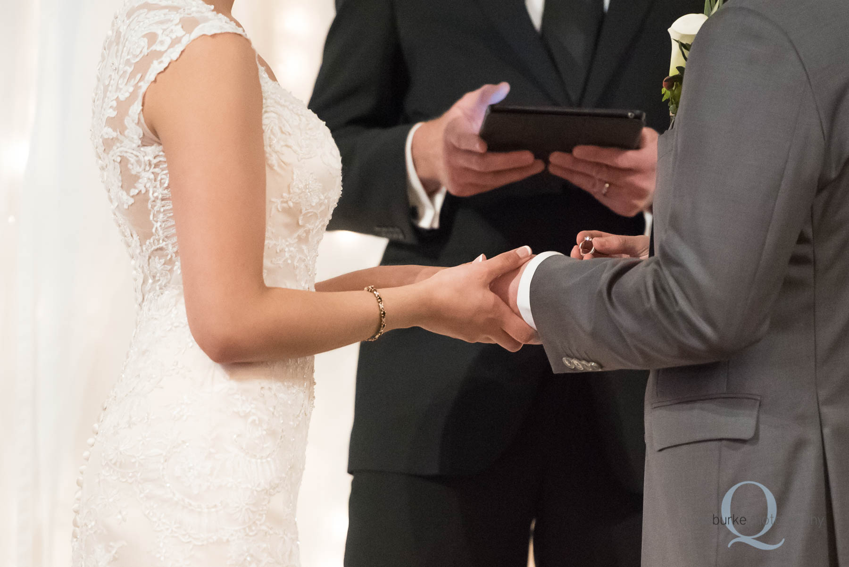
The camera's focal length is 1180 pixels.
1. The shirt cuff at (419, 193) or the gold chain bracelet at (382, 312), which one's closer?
gold chain bracelet
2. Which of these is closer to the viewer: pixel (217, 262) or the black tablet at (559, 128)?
pixel (217, 262)
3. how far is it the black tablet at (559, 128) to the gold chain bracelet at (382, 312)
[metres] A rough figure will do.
0.4
